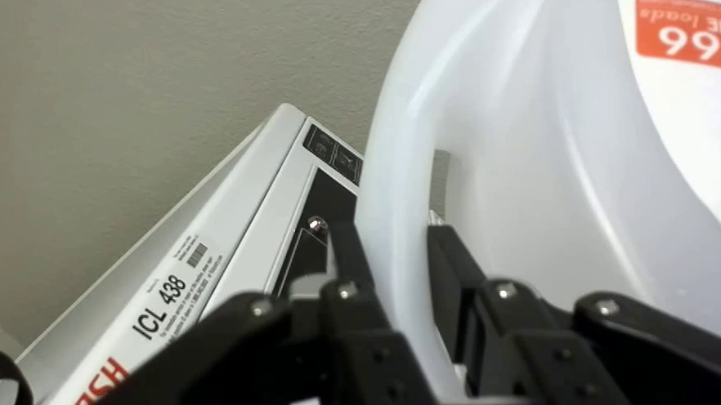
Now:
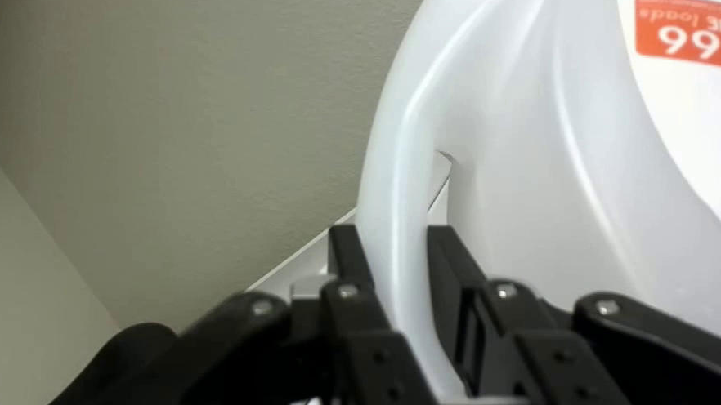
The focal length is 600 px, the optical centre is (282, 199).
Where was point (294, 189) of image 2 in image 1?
[155, 150]
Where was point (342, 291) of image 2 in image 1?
on the gripper
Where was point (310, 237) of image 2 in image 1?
[178, 197]
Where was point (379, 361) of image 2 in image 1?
on the gripper
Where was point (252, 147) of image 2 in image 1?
[104, 111]
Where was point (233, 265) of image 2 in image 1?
[103, 235]
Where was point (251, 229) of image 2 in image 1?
[116, 196]
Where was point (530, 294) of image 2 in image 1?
on the gripper
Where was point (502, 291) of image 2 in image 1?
on the gripper
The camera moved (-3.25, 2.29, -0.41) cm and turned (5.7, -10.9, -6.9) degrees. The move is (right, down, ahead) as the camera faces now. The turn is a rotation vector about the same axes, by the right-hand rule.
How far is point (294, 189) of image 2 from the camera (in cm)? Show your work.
Match in image 1: (155, 150)
Lens distortion: small
Corrected for the turn = (155, 150) rotated by (-5.7, 10.9, 6.9) degrees = (274, 202)
Parallax in x = 274 - 294 = -20 px
Pixels from centre = 274 - 282 = -8 px
Depth = (focal length * move right - pixels from centre * move ahead) / parallax = (600 * (-3.25) - (-8) * (-0.41)) / (-20) = (-1950 - 3.28) / (-20) = -1953.28 / (-20) = 97.7 cm
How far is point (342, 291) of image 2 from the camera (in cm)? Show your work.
Match in image 1: it moves with the camera, so can't triangulate
Depth ≈ 12.7 cm
